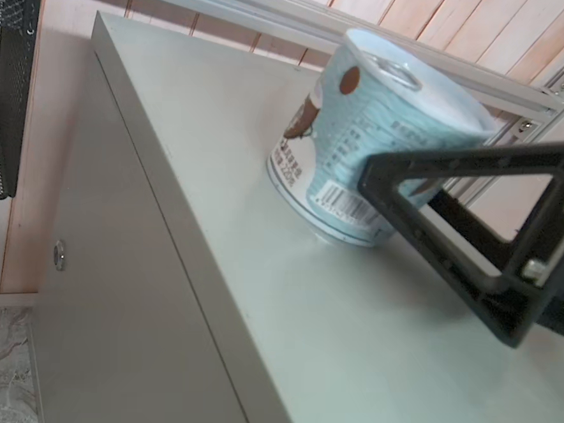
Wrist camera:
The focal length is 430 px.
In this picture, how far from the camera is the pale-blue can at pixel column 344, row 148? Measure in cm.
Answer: 20.8
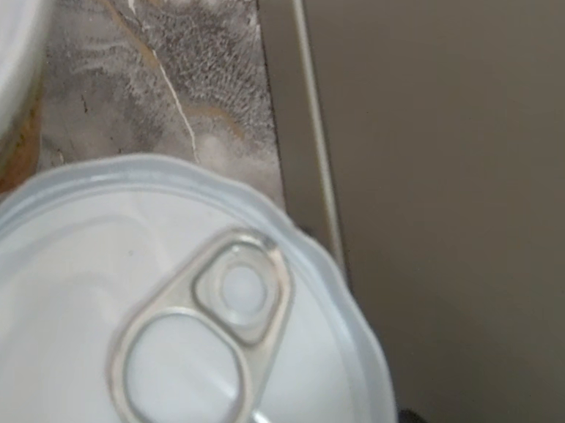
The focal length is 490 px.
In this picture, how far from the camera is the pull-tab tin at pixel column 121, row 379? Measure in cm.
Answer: 6.4
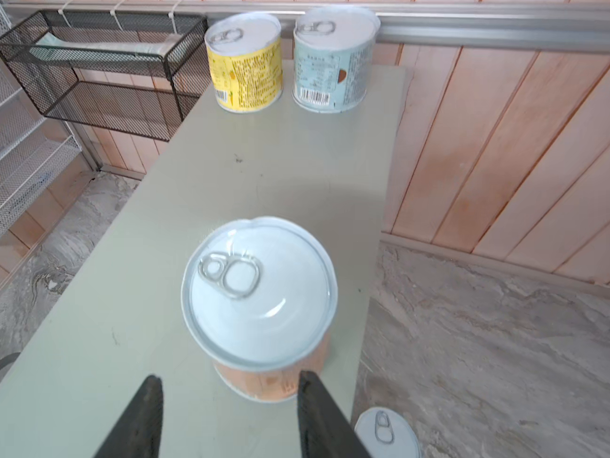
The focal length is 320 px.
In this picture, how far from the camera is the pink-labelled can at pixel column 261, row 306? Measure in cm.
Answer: 14.8
